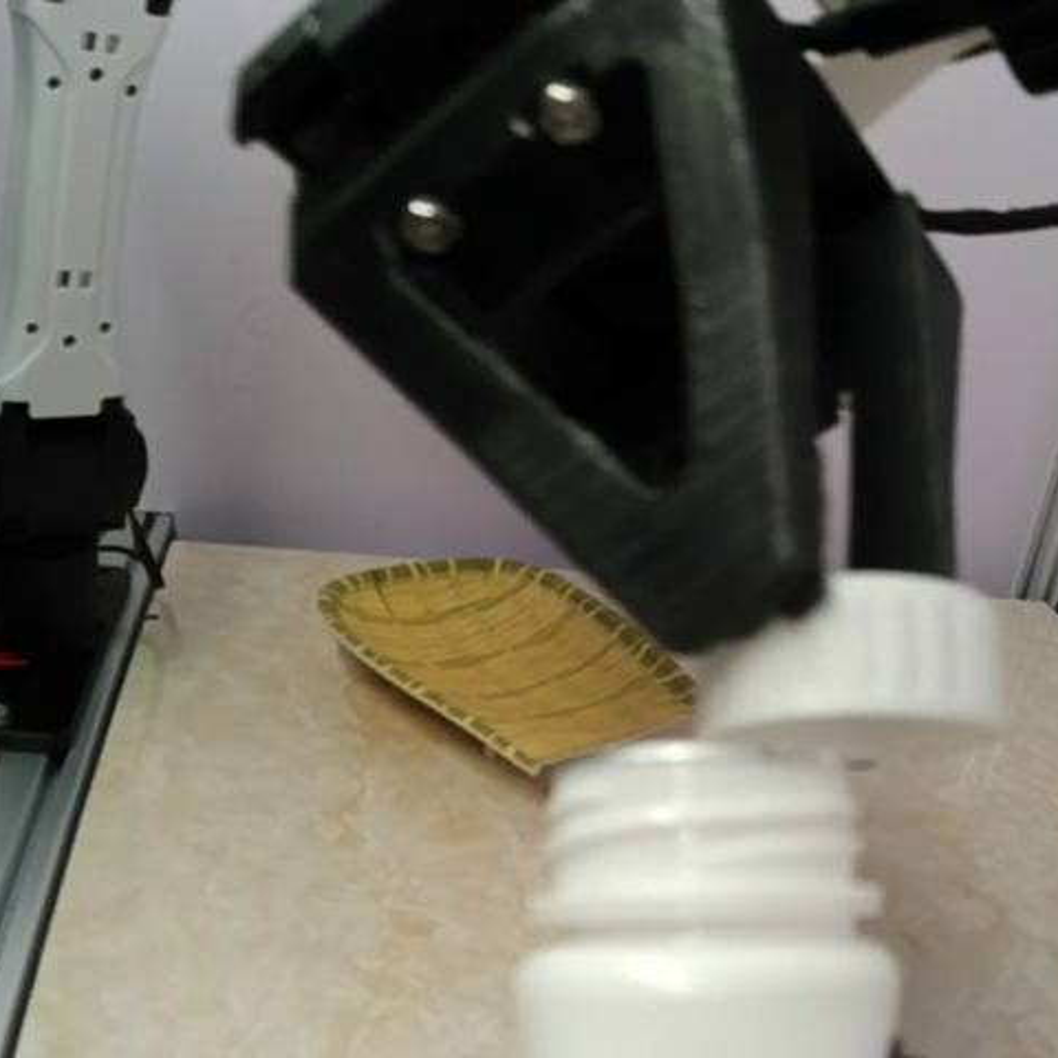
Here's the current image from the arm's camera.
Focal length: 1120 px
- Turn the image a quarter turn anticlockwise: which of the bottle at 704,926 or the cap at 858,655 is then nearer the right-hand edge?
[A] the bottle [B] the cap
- [A] the bottle
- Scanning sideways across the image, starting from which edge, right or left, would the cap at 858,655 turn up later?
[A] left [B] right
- [A] left
